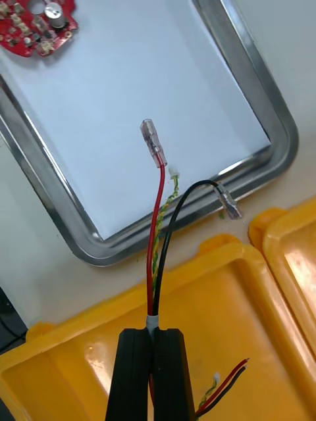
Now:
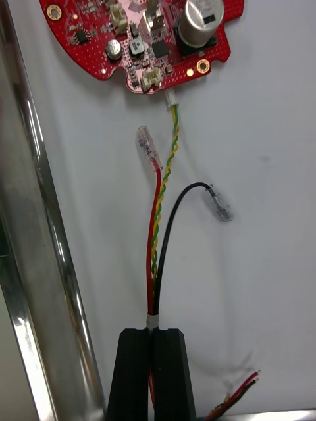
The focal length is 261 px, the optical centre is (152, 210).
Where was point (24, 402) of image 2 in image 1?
[54, 250]
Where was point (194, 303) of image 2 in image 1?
[114, 149]
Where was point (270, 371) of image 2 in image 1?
[169, 171]
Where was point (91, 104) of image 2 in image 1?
[30, 72]
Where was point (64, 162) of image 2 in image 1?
[28, 104]
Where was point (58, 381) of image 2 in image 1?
[59, 207]
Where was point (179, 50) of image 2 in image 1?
[55, 31]
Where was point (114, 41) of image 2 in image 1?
[26, 38]
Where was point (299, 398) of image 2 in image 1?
[191, 181]
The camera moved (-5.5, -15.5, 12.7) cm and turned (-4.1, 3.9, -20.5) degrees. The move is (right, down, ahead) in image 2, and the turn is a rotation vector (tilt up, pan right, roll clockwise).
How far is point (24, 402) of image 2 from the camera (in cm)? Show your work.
In image 1: (54, 250)
Lens distortion: too large to triangulate
Depth by eye: about 17.9 cm
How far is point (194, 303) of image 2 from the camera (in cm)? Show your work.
In image 1: (114, 149)
Lens distortion: small
Without the rotation = (114, 149) rotated by (4.1, -3.9, 20.5) degrees = (123, 116)
Disparity in y = 116 - 303 = -187 px
Pixels from centre = 116 - 210 = -94 px
Depth = (focal length * move down - pixels from centre * move ahead) / disparity = (261 * (-15.5) - (-94) * 12.7) / (-187) = (-4045.5 - (-1193.8)) / (-187) = -2851.7 / (-187) = 15.2 cm
